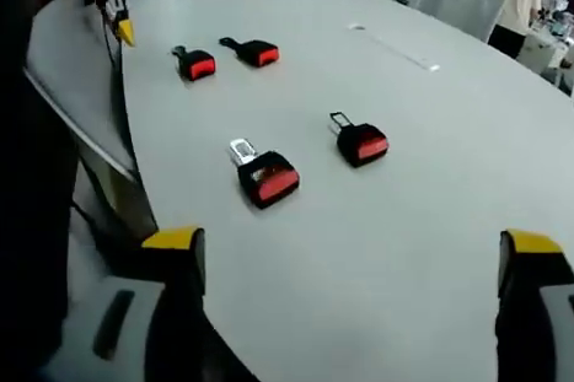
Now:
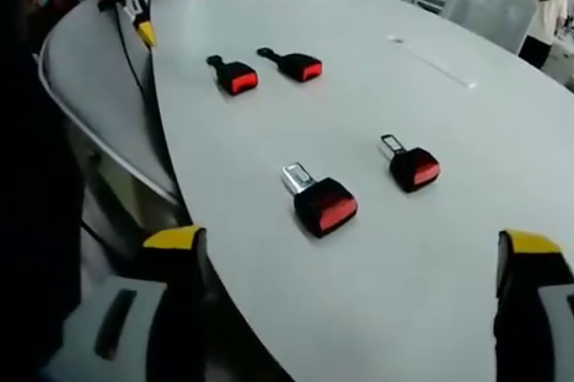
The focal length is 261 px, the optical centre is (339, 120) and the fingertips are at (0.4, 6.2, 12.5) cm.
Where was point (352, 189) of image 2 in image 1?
[293, 161]
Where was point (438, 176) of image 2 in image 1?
[386, 151]
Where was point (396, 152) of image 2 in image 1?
[343, 128]
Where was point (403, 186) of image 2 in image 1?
[350, 160]
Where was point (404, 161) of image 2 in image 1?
[350, 136]
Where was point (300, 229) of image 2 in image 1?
[243, 199]
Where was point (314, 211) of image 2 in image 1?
[255, 182]
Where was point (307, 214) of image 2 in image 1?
[250, 185]
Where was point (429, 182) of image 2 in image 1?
[377, 157]
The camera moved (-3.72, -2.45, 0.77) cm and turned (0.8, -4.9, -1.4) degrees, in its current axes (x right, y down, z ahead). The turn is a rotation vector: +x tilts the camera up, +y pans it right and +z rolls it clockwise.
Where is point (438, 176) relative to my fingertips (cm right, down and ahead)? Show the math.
In image 1: (386, 151)
Lens distortion: too large to triangulate
Depth ≈ 30.0 cm
Right of the camera ≈ 12.1 cm
Down from the camera ≈ 6.9 cm
From the fingertips = (right, down, depth) - fingertips = (12.1, 6.9, 30.0) - (0.4, 6.2, 12.5) = (11.7, 0.7, 17.5) cm
Would the fingertips close on that exact spot? no
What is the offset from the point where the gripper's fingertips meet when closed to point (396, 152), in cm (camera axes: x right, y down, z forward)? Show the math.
In image 1: (343, 128)
Lens distortion: small
Without the rotation = (343, 128) rotated by (-0.8, 4.9, 1.4) degrees = (365, 132)
Disparity in x = 365 - 396 = -31 px
Pixels from centre = 365 - 339 = 26 px
Depth = (focal length * move right - pixels from centre * move ahead) / disparity = (261 * (-3.72) - 26 * 0.77) / (-31) = (-970.92 - 20.02) / (-31) = -990.94 / (-31) = 32.0 cm
Right of the camera ≈ 7.1 cm
Down from the camera ≈ 4.1 cm
From the fingertips = (right, down, depth) - fingertips = (7.1, 4.1, 32.0) - (0.4, 6.2, 12.5) = (6.7, -2.1, 19.5) cm
Would the fingertips close on that exact spot? no
